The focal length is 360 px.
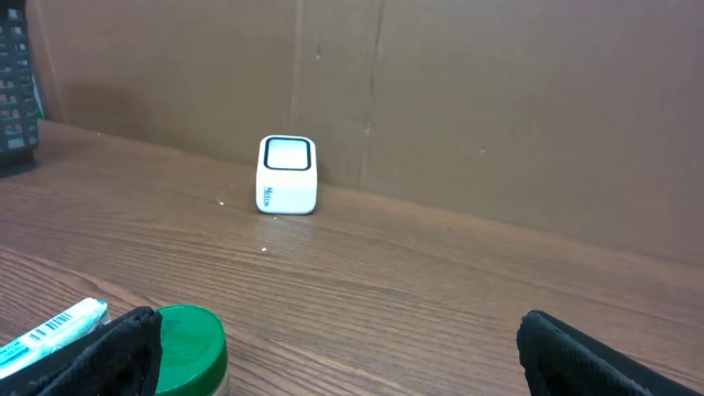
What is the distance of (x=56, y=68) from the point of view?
0.804 m

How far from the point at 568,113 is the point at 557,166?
8.0cm

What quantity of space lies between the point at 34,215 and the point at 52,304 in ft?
0.676

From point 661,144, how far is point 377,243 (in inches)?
16.38

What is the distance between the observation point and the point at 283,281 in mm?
400

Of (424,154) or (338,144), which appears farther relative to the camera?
(338,144)

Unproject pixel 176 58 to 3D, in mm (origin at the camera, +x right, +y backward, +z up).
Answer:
(-336, -691, 269)

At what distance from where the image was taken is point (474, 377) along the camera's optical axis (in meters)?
0.309

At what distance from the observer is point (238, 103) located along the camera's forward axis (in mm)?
682

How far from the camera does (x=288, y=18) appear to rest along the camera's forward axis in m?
0.592

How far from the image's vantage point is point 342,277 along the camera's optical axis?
418mm

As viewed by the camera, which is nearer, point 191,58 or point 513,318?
point 513,318

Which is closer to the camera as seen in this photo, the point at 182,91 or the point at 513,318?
the point at 513,318

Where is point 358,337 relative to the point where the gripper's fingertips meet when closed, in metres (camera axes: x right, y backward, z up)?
(0.009, -0.243, -0.098)

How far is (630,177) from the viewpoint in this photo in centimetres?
51.5

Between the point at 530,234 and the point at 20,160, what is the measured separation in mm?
841

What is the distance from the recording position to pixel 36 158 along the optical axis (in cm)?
63.0

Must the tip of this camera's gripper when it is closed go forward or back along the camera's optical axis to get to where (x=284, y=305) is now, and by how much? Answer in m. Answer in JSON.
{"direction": "forward", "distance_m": 0.271}

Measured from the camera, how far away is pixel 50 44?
2.573 feet

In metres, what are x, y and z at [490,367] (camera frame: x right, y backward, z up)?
(0.128, -0.320, -0.155)

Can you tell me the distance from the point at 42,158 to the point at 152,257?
412 mm

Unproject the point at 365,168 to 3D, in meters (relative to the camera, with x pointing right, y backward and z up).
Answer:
(0.030, -0.645, 0.050)

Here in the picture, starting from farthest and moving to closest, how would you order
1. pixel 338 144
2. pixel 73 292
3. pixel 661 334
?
pixel 338 144
pixel 661 334
pixel 73 292

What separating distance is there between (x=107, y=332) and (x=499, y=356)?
345mm

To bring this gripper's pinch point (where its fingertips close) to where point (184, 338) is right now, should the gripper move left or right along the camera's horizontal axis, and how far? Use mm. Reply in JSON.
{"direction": "left", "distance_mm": 97}

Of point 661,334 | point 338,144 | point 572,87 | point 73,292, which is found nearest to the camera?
point 73,292

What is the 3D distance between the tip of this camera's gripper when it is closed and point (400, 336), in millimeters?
274
